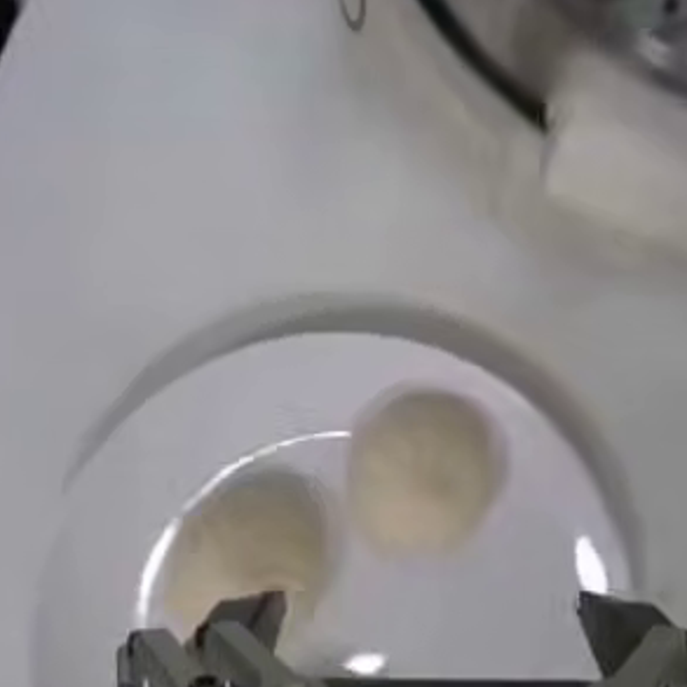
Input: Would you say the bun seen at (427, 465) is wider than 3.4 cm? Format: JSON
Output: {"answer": true}
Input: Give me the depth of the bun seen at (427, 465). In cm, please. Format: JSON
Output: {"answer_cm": 39}
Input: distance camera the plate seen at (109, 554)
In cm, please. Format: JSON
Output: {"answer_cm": 37}
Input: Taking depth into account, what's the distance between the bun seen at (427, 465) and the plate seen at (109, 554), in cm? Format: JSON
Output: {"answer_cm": 16}
